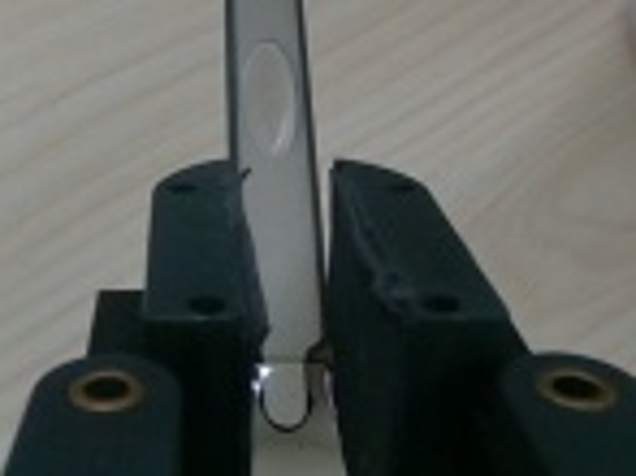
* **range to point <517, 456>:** 2.8in.
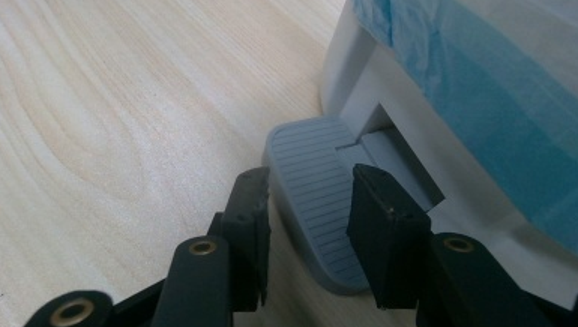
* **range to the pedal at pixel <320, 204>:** 4.4in.
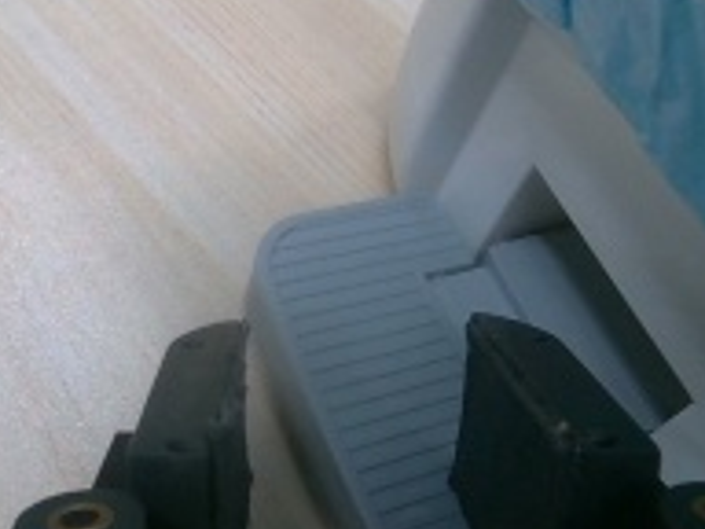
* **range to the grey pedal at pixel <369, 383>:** 3.9in.
